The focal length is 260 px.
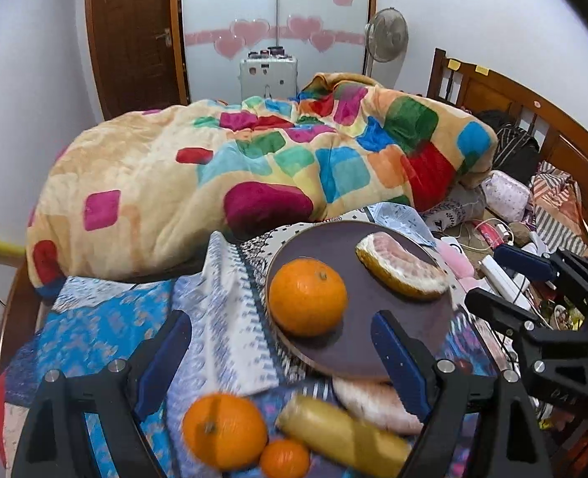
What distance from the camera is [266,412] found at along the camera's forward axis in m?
0.173

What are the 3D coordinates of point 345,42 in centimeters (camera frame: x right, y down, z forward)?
(43.1, -157.3, 157.3)

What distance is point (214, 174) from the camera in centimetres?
42.1

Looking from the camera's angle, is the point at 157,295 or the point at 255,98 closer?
the point at 157,295

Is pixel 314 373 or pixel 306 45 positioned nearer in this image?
pixel 314 373

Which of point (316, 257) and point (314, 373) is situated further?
point (316, 257)

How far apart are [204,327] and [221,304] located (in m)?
0.028

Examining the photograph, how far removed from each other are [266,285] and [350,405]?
0.135 metres

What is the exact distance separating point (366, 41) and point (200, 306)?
1.717 meters

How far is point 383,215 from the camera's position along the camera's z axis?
1.311 ft

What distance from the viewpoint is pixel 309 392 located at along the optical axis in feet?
0.612

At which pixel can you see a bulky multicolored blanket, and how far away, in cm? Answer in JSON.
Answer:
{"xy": [239, 171], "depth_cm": 42.6}

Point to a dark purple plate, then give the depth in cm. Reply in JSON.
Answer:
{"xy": [362, 323], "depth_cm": 23.2}

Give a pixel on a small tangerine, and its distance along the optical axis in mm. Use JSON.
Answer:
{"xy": [284, 460], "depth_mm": 124}

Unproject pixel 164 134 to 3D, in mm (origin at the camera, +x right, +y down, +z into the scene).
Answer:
(-370, -305, 628)

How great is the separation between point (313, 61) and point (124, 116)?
155.4cm

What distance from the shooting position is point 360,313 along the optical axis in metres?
0.240

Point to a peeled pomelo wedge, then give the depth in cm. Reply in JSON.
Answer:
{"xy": [401, 264], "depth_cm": 25.3}

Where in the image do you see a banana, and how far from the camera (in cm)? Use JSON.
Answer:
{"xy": [343, 438], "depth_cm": 13.3}

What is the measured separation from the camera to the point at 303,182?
483 mm

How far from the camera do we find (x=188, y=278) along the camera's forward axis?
0.253 m

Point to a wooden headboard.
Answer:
(530, 114)

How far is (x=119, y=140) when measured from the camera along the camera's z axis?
528 millimetres
